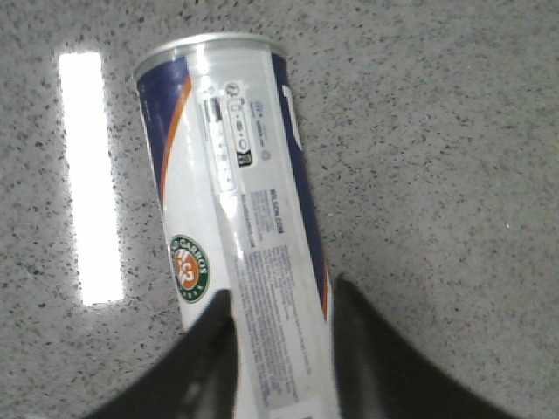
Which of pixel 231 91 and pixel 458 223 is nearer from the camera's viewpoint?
pixel 231 91

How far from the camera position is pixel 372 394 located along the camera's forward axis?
7.0 cm

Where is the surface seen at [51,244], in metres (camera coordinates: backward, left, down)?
(-0.226, 0.117, 0.024)

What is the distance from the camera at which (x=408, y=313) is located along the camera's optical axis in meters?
0.263

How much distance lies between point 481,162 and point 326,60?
0.394ft

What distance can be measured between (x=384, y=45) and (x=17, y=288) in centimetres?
25.0

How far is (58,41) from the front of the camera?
0.233 metres

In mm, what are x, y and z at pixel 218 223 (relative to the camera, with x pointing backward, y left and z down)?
(-174, 24, 10)

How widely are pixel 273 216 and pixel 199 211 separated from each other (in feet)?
0.104

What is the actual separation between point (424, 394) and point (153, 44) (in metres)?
0.231

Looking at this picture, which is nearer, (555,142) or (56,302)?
(56,302)

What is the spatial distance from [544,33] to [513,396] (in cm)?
24.2

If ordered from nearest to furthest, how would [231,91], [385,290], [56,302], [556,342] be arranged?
[231,91] < [56,302] < [385,290] < [556,342]

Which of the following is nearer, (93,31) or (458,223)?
(93,31)

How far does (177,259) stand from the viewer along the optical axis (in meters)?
0.179

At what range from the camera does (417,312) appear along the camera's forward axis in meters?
0.264

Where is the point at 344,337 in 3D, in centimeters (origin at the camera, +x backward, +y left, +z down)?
(-9.4, -1.5, 3.0)

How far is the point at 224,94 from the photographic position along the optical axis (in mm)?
178

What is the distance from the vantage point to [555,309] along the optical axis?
0.284 m

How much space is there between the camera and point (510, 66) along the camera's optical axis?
0.949 feet

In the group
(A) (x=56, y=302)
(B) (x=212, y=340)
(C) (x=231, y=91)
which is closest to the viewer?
(B) (x=212, y=340)

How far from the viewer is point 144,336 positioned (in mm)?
232

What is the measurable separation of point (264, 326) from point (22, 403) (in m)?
0.140
